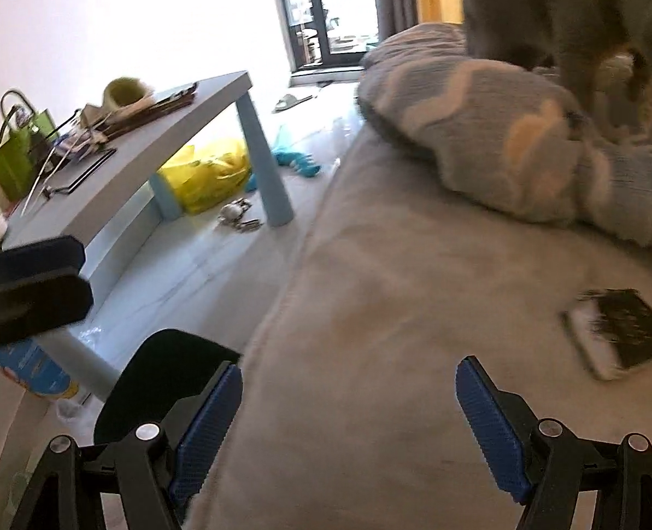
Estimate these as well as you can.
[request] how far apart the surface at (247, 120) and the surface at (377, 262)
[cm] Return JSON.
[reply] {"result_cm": 70.5}
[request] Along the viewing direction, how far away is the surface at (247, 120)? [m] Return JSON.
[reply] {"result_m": 0.772}
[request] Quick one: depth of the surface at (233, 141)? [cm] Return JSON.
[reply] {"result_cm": 117.7}
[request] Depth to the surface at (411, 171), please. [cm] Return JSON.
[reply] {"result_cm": 28.3}
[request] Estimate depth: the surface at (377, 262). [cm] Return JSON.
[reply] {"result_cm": 21.2}
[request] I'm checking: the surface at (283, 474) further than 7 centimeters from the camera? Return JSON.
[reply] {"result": true}
